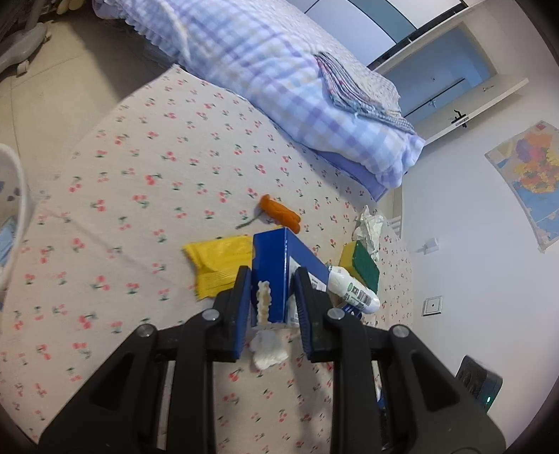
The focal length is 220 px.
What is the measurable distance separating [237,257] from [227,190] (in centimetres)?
8.6

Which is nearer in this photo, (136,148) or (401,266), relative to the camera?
(136,148)

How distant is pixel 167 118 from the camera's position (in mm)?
235

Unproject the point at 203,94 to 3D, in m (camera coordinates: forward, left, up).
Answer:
(0.284, 0.119, 0.209)

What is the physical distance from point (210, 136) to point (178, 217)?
0.417 ft

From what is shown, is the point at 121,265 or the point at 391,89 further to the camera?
the point at 391,89

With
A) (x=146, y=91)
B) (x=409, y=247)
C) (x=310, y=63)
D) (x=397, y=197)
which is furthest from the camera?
(x=397, y=197)

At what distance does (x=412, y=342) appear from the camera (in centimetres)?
5.9

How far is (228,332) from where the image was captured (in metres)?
0.071

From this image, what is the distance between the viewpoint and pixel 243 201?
0.864 feet

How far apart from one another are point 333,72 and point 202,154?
318 mm

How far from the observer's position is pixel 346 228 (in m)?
0.383

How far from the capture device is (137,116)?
21.0cm

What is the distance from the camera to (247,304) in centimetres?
9.7

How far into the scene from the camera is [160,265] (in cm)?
17.8

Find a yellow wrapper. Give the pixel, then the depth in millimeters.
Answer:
(217, 262), 201 millimeters

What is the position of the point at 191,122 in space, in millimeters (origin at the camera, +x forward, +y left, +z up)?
(252, 117, 140)
